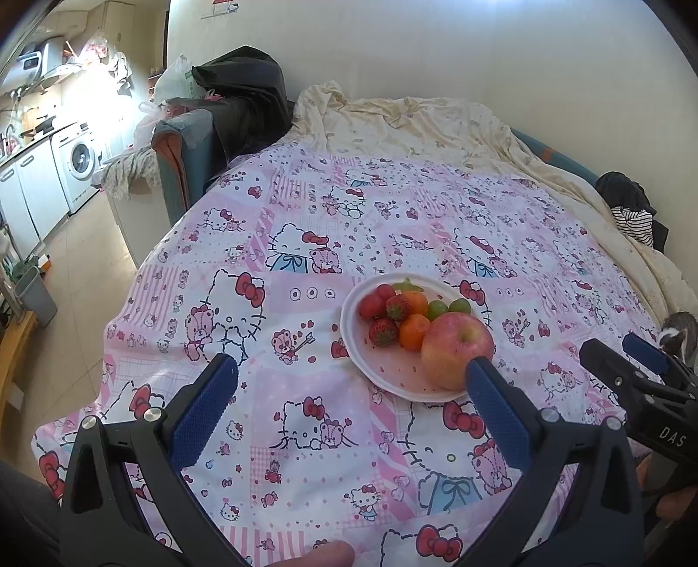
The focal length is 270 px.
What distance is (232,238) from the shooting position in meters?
0.377

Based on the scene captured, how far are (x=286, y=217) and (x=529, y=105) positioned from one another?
1.532 meters

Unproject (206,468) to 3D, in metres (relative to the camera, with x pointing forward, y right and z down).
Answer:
(0.169, -0.128, 0.167)

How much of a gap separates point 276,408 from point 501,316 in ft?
1.100

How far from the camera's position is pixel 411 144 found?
1.054 m

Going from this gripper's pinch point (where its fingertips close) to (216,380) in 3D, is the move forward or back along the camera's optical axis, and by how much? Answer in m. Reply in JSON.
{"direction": "back", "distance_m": 0.042}

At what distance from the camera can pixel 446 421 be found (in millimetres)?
246

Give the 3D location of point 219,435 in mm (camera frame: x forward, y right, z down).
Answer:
(195, -120, 142)

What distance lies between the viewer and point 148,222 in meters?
0.656

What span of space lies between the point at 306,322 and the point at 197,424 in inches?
9.70

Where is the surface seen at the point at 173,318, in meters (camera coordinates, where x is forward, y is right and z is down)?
(0.276, -0.217, 0.047)

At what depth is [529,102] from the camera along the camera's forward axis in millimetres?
1016

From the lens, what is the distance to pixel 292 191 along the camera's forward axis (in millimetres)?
521

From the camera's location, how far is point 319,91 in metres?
1.148

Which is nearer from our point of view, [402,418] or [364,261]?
[402,418]

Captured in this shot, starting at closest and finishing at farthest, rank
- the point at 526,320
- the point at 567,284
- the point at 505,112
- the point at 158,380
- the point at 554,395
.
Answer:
the point at 158,380, the point at 554,395, the point at 526,320, the point at 567,284, the point at 505,112

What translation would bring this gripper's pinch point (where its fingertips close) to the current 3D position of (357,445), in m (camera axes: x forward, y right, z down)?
(0.087, 0.007, 0.120)

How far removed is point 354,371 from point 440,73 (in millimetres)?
1699

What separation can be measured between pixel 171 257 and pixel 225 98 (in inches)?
31.40

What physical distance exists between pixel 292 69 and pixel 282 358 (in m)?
1.515

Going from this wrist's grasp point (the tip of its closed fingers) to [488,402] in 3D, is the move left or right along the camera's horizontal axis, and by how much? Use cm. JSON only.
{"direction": "right", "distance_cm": 5.1}

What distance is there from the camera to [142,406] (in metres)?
0.177

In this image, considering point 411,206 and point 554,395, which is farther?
point 411,206

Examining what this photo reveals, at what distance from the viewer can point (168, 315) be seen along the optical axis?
278 millimetres

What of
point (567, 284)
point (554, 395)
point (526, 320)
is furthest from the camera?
point (567, 284)

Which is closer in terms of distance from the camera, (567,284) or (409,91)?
(567,284)

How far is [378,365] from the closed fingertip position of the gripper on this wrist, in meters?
0.182
